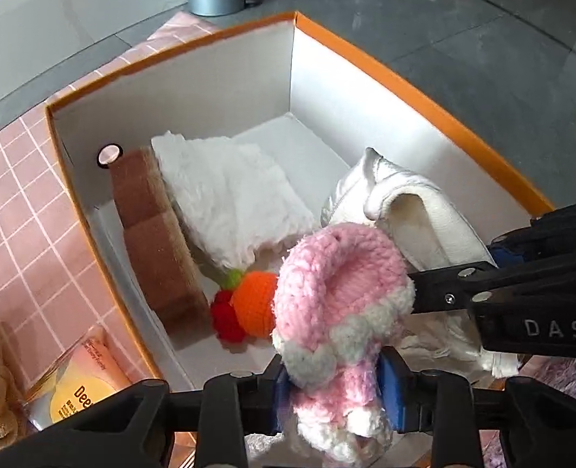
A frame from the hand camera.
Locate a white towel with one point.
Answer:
[231, 197]
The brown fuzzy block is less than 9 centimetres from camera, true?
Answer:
Nope.
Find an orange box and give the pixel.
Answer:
[394, 78]
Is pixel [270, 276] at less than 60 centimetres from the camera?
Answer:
Yep.
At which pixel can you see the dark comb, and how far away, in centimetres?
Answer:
No dark comb in view, so I can't say.
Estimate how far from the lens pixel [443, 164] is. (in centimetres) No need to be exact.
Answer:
Approximately 25 centimetres.
